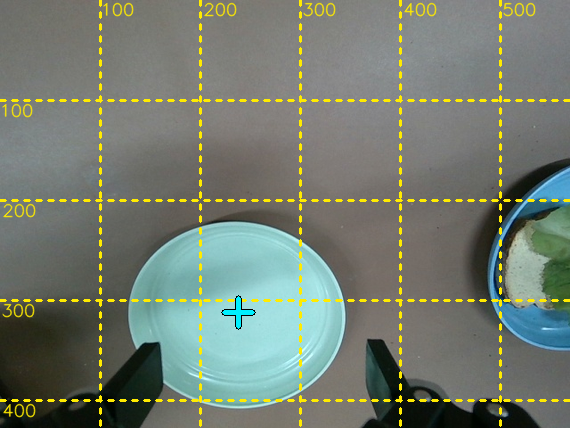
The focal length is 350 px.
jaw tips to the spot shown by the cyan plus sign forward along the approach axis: 172 millimetres
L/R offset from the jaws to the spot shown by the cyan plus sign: left 39 millimetres
